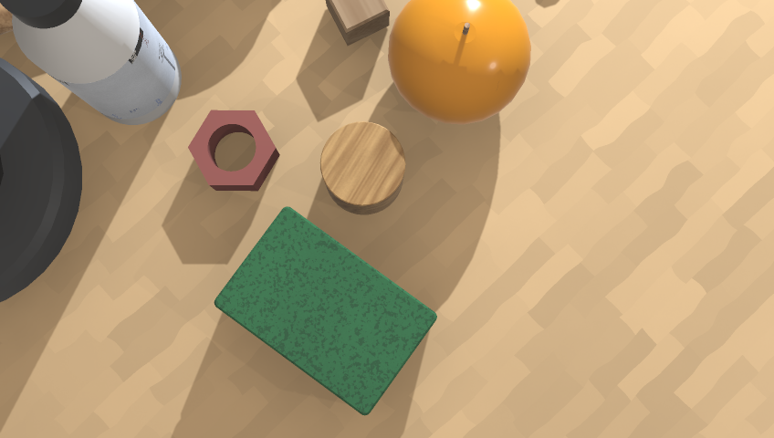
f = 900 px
### Under 61 centimeters from the camera, the nut at (x=220, y=130)? Reply YES or NO.
YES.

### Let me know the depth of the cylinder at (x=362, y=167). In centimeters, please. Digits only.
43.5

### Need depth of point (x=526, y=65) from the camera. In centimeters, please. Digits only.
43.5

### Give an estimate of the distance between point (x=596, y=310) and the cylinder at (x=362, y=167). In centimeters, please. Digits only.
14.4

### In this picture, how far from the camera is the sponge at (x=326, y=310)? In centimeters, please. Digits only.
43.2

### How far is point (x=229, y=286) from me, looking through this camera? In centimeters, please. Digits only.
43.2

